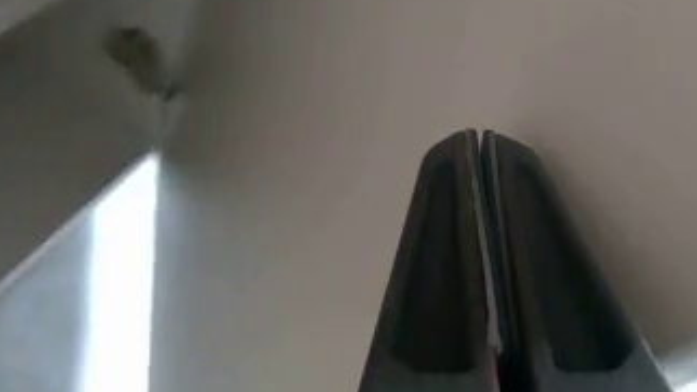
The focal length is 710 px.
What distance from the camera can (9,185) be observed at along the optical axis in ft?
1.931

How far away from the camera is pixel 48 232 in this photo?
58.4 centimetres

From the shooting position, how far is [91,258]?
727 millimetres

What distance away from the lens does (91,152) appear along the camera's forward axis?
2.051ft

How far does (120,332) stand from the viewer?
70.0 cm

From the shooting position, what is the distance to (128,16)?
1.822 feet

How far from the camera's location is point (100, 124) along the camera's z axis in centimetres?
64.3
